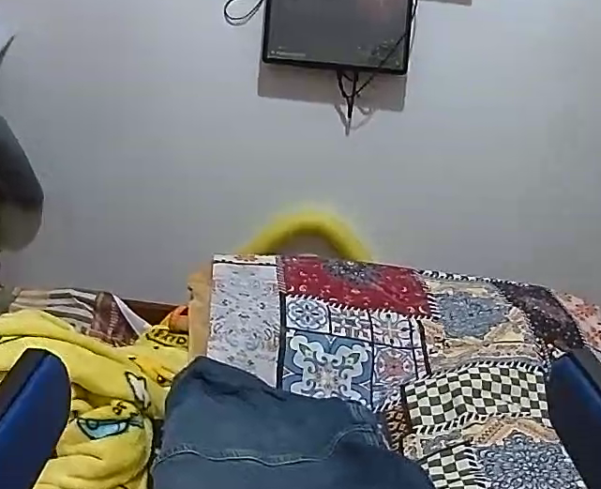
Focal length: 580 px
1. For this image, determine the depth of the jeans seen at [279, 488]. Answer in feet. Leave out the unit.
1.5
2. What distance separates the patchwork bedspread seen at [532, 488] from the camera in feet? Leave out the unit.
1.7
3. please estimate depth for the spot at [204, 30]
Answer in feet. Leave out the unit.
5.0
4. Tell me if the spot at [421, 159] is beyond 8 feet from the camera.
Nope.
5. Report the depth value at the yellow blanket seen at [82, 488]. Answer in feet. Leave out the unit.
1.6
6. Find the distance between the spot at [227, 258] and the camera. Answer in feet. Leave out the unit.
3.1
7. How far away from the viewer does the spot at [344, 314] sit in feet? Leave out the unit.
2.8
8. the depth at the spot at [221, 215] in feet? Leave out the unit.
5.5
